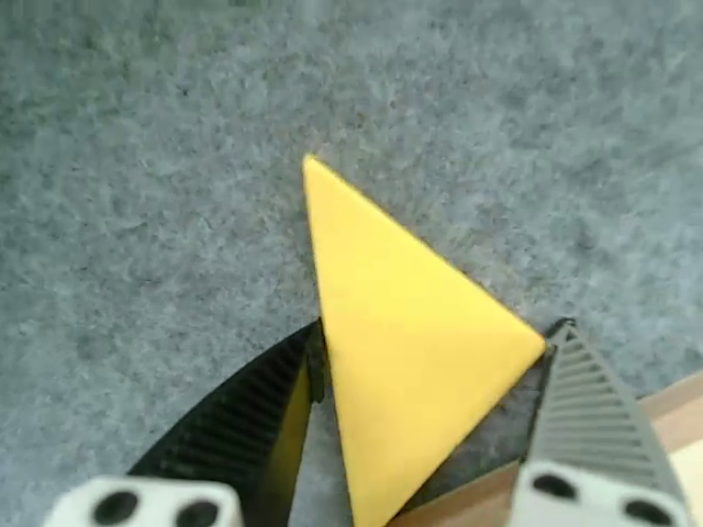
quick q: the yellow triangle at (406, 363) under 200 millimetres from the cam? Yes.
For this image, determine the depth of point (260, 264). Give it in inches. I'd estimate 4.7 inches.
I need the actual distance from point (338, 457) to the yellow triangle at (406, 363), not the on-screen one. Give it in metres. They're about 0.032 metres apart.
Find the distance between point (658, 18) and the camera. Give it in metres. Depth: 0.102 metres.
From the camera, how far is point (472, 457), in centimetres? Close to 12.4 centimetres.
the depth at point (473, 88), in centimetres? 10.8 centimetres.
